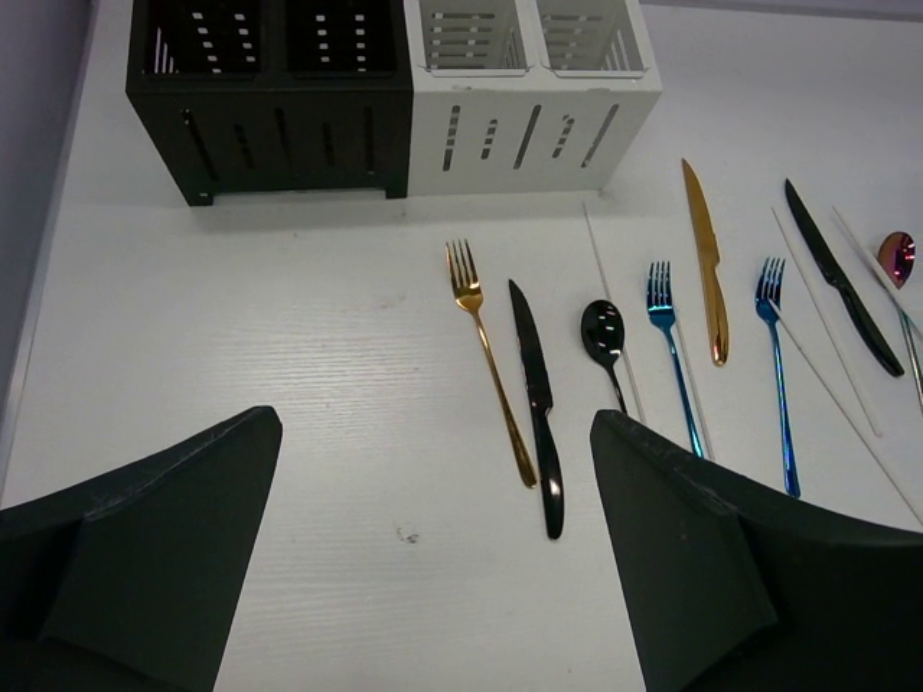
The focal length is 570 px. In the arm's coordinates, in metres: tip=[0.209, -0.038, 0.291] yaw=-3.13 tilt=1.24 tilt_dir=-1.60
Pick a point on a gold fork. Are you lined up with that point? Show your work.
Gold fork: pixel (466, 284)
Spot straight below the gripper: (401, 510)
Offset right in the image ~ 0.047 m
Offset up in the image ~ 0.186 m
Image right, in the arm's axes = (cos(yaw), sin(yaw)) = (cos(-3.13), sin(-3.13)) = (-1.000, -0.012)
Image up, in the arm's axes = (-sin(yaw), cos(yaw)) = (0.012, -1.000)
Move = offset right * image right + offset up * image up = 0.047 * (-1.000, -0.012) + 0.186 * (0.012, -1.000) = (-0.045, -0.187) m
Target = tip + move = (0.209, -0.038) + (-0.045, -0.187) = (0.164, -0.225) m
Length of the move = sqrt((-0.045)**2 + (-0.187)**2) = 0.192 m
Lined up (within 0.02 m)? 0.192 >= 0.02, so no
